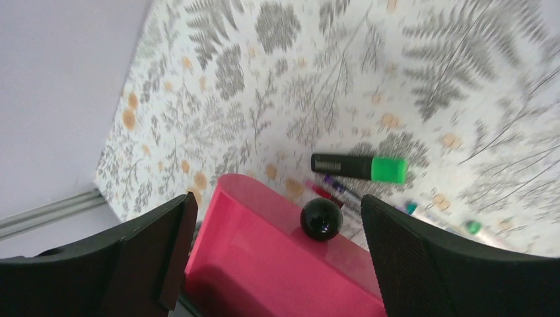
The marker at pixel (376, 168) lies ahead of the gripper tips, along the gripper axis, by ten centimetres.
Aligning the TCP with the marker at pixel (376, 168) requires a shift to the right.
